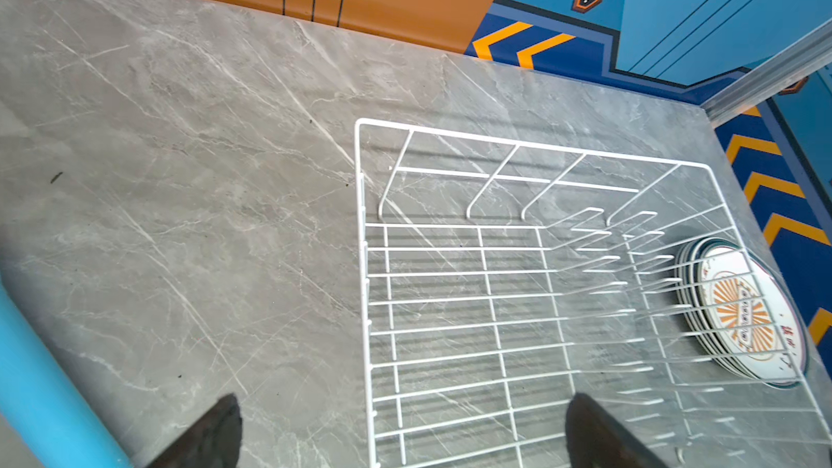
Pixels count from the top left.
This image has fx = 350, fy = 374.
Tool tip moves 30 cm along its heading. Still short of the light-blue cylinder afterwards?
(A) Yes
(B) No
Answer: (B) No
How much lateral travel brings the tool tip in line with the light-blue cylinder?
(A) left by 26.0 cm
(B) right by 26.0 cm
Answer: (A) left by 26.0 cm
